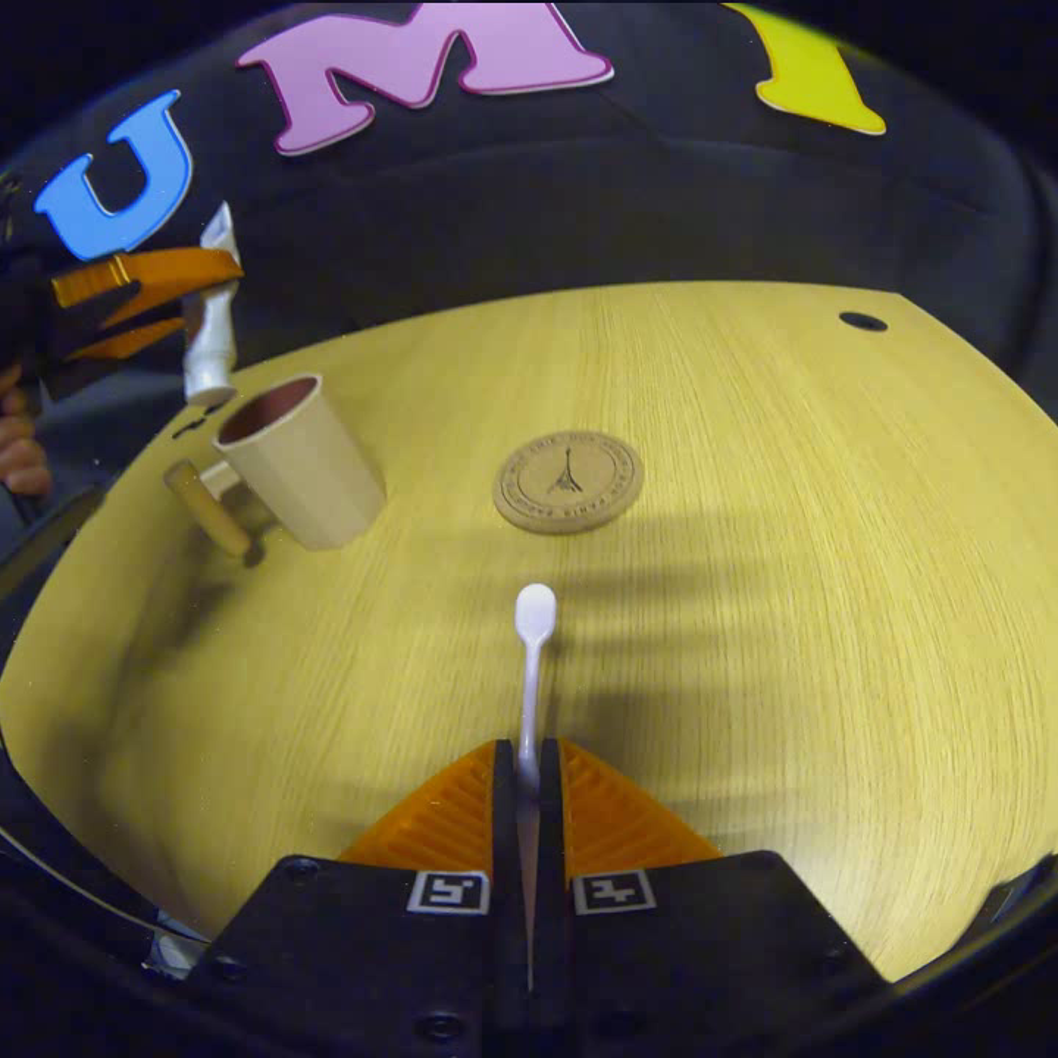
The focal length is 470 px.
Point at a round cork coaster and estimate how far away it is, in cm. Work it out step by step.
Location: (567, 487)
Endpoints: (495, 481), (641, 481)
Span in pixels = 641 − 495 = 146 px
True span ≈ 8.5 cm
Depth = focal length × true span / span in pixels = 470 × 8.5 / 146 = 27.4 cm
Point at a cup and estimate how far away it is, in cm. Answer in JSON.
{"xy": [287, 445], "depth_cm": 22.9}
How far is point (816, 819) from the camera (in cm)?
11.4
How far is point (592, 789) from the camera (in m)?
0.109
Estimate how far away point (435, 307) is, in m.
0.535
